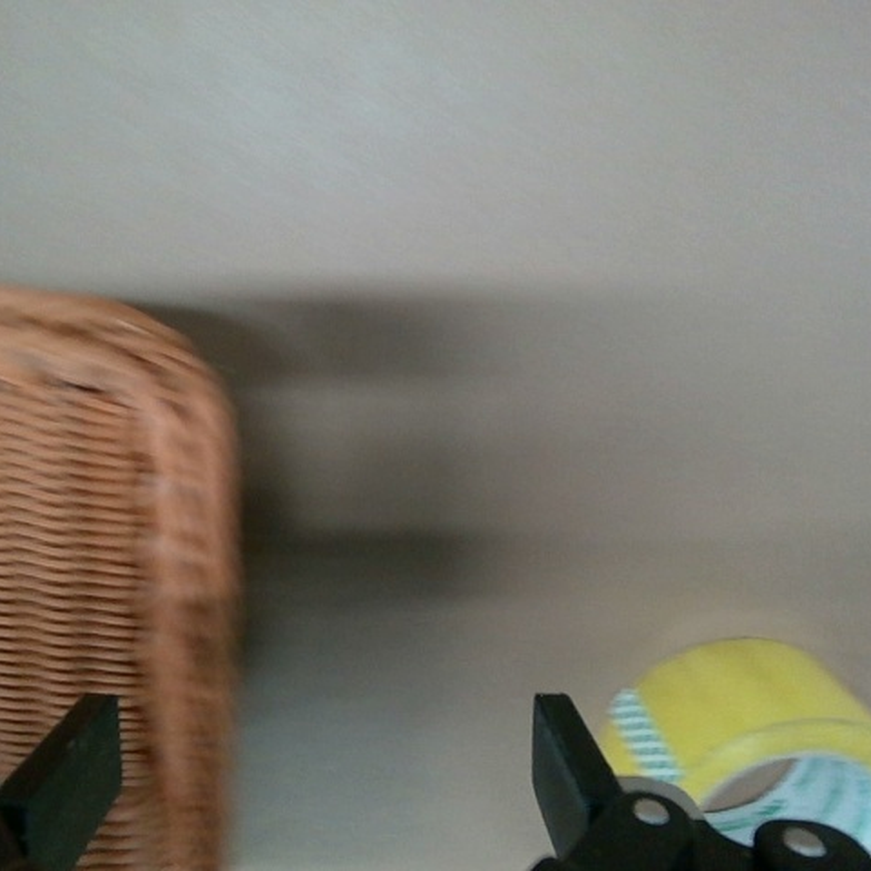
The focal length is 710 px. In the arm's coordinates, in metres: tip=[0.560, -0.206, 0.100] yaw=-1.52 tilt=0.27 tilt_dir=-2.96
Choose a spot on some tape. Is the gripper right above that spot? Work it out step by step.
Tape: at (773, 728)
Going straight down, the gripper lands at: (333, 521)
Error right in the picture ≈ 0.152 m
Error up in the picture ≈ -0.064 m
Picture right, in the arm's axes = (cos(yaw), sin(yaw)) = (cos(-1.52), sin(-1.52)) = (0.051, -0.999)
Picture up, in the arm's axes = (-sin(yaw), cos(yaw)) = (0.999, 0.051)
Move = error right · picture right + error up · picture up = 0.152 · (0.051, -0.999) + (-0.064) · (0.999, 0.051) = (-0.056, -0.155) m
Goal = tip + move = (0.560, -0.206) + (-0.056, -0.155) = (0.504, -0.361) m
Distance to move = √((-0.056)² + (-0.155)²) = 0.165 m
Lined up (within 0.02 m)? 0.165 ≥ 0.02, so no
